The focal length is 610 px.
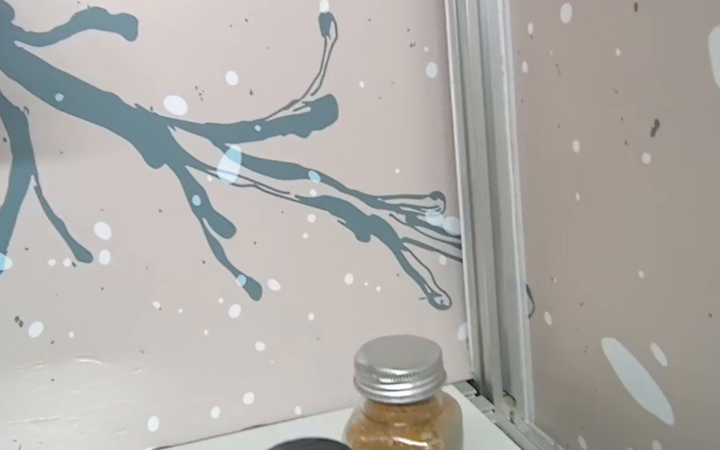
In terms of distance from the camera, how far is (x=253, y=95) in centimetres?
52.0

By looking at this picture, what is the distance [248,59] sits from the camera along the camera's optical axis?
0.51 m

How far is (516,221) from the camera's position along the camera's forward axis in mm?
563

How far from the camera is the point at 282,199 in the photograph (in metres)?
0.55

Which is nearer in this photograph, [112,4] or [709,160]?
[709,160]

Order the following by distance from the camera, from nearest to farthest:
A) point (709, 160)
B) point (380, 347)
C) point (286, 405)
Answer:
point (380, 347)
point (709, 160)
point (286, 405)

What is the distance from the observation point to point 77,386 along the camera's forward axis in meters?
0.51

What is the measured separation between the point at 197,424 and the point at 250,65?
1.005ft

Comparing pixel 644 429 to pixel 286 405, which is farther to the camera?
pixel 286 405

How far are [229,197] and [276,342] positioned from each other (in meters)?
0.13

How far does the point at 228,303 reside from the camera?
545 millimetres

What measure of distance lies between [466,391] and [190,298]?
26.2 cm

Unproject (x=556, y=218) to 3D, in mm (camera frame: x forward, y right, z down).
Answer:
(515, 154, -5)

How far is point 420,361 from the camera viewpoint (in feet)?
0.93

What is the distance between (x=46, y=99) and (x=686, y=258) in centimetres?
46.7

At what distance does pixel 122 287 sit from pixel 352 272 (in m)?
0.21

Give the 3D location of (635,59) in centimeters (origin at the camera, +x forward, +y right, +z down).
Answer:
(41.9, 17.5, -10.0)

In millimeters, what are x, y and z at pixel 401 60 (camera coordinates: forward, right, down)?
(559, 34, -137)

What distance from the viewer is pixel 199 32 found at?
19.55 inches

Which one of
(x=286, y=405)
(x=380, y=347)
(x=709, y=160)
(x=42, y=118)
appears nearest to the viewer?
(x=380, y=347)

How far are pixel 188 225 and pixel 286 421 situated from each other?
187 mm

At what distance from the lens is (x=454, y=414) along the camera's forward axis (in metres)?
0.30

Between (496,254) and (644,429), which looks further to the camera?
(496,254)
